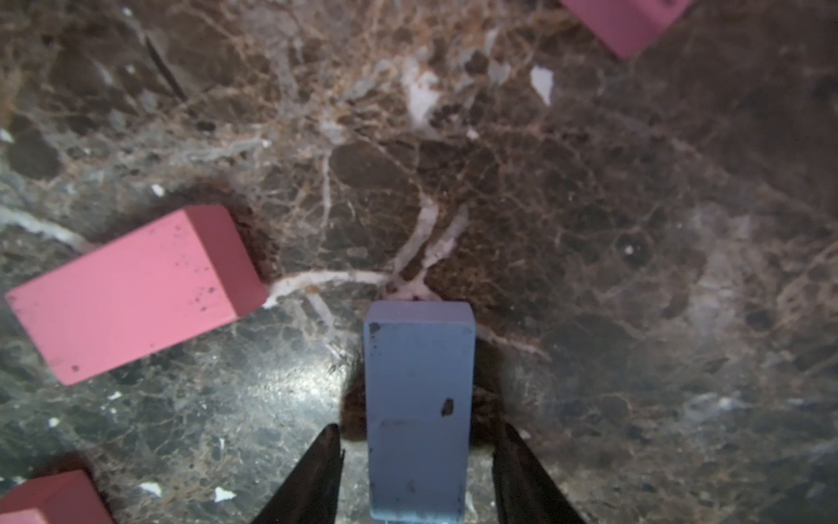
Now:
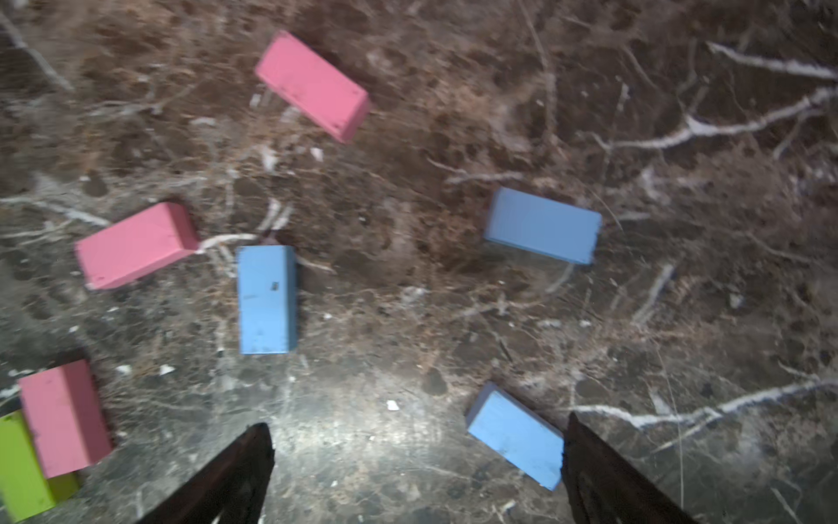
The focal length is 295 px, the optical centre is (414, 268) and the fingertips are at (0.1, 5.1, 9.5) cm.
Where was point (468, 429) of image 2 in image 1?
out of view
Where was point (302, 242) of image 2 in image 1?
[486, 294]
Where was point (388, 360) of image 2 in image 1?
[630, 513]
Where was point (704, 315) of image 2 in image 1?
out of view
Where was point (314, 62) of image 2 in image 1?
out of view
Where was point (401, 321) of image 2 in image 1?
[672, 453]
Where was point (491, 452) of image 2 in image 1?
out of view
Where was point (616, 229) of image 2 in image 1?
out of view
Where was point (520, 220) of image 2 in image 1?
out of view
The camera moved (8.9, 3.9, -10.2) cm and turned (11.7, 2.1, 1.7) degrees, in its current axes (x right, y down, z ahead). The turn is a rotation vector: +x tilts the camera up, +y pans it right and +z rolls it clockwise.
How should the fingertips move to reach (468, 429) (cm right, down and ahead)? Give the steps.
In image 1: out of view, so can't triangulate
Estimated depth ≈ 17.4 cm
Right of the camera ≈ 3.2 cm
Down from the camera ≈ 8.9 cm
From the fingertips = (right, down, depth) − fingertips = (3.2, 8.9, 17.4) − (0.1, 5.1, 9.5) = (3.1, 3.8, 7.9) cm
Would the fingertips close on that exact spot? no
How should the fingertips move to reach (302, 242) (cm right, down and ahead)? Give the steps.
In image 1: (486, 294)
Lens distortion: small
Without the rotation = (486, 294) rotated by (-11.7, -2.1, -1.7) degrees = (479, 354)
Disparity in x = 479 − 302 = 177 px
Pixels from centre = 479 − 414 = 65 px
Depth = (focal length × move right − pixels from centre × move ahead) / disparity = (295 × 8.9 − 65 × (-10.2)) / 177 = (2625.5 − (-663)) / 177 = 3288.5 / 177 = 18.6 cm
Right of the camera = (x − centre x) × depth / focal length = (302 − 414) × 18.6 / 295 = -7.1 cm
Down from the camera = (y − centre y) × depth / focal length = (242 − 268) × 18.6 / 295 = -1.6 cm
From the fingertips = (right, down, depth) − fingertips = (-7.1, -1.6, 18.6) − (0.1, 5.1, 9.5) = (-7.2, -6.7, 9.1) cm
Would the fingertips close on that exact spot? no
